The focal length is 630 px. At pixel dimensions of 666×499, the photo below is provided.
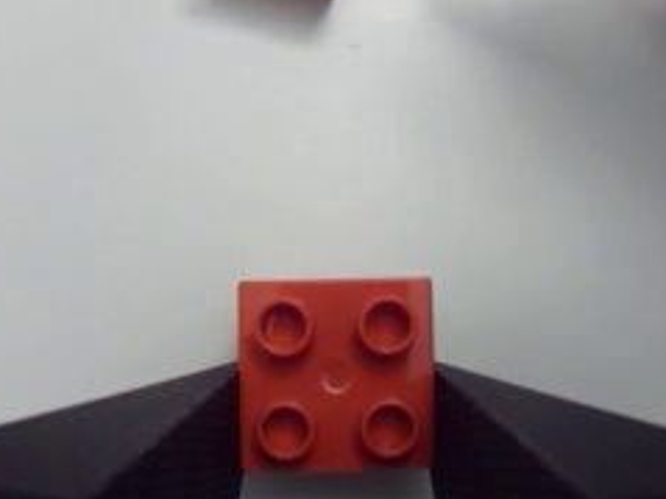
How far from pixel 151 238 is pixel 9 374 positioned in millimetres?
42

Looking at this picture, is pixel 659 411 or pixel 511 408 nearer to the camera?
pixel 511 408

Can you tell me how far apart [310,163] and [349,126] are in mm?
11

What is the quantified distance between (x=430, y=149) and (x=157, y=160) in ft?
0.185

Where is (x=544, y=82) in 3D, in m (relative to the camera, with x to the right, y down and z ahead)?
(0.048, -0.037, 0.133)

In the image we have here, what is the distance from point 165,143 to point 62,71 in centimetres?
3.1

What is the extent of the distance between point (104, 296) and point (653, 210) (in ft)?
0.391

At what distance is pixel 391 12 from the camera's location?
0.441 feet

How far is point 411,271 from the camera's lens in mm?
124

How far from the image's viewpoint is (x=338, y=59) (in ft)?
0.431

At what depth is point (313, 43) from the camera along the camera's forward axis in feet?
0.432

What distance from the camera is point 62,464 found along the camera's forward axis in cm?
5.3

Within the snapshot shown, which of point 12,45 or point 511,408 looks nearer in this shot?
point 511,408

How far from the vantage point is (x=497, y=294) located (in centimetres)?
12.4

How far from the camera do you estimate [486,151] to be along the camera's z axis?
13.0 cm

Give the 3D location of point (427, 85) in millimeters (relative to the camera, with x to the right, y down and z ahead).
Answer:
(20, -35, 132)

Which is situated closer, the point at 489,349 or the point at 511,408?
the point at 511,408

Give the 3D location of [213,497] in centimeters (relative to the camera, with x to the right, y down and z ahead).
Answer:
(-1.7, 3.6, 8.5)

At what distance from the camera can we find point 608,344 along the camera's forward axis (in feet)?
0.406

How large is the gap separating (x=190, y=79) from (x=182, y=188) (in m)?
0.024

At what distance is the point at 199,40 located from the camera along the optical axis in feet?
0.428
